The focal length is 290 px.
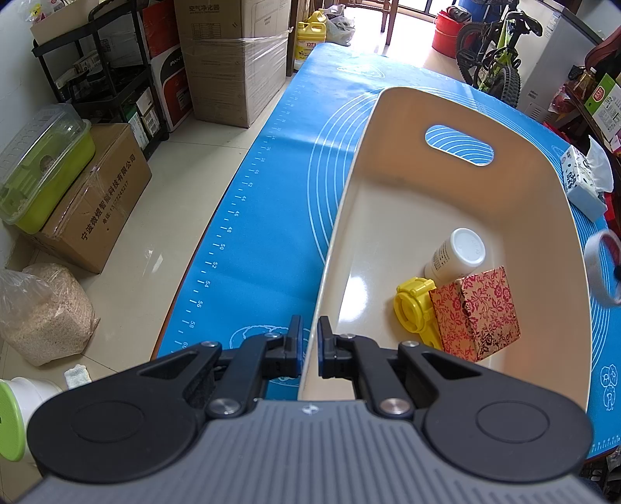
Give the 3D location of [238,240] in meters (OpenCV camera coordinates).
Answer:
(-0.071, -0.013, 0.272)

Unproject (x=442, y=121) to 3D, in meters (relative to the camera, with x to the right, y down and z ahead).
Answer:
(0.129, -0.132, 0.245)

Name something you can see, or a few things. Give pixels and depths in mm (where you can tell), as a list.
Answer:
- white bottle (458, 256): 212 mm
- cream plastic bin (349, 202)
- red floral box (476, 318): 171 mm
- bicycle (493, 50): 712 mm
- blue mat (272, 217): 287 mm

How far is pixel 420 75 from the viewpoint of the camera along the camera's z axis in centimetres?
46.9

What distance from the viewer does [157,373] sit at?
6.8 centimetres

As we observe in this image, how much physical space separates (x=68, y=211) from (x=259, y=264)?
0.609 metres

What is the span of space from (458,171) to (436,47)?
2.140m

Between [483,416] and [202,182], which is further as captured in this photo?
[202,182]

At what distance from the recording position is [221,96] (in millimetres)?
874

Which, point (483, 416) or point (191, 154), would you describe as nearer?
point (483, 416)

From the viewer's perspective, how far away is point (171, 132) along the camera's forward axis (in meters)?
0.945

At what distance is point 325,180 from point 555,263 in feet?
0.839

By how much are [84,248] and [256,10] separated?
83.7 cm

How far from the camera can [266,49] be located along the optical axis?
0.819 meters

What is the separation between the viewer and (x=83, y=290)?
619 mm

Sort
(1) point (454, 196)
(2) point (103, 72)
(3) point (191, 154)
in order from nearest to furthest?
1. (1) point (454, 196)
2. (2) point (103, 72)
3. (3) point (191, 154)

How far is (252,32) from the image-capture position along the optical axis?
2.219 feet

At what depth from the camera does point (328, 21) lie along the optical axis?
4.113ft
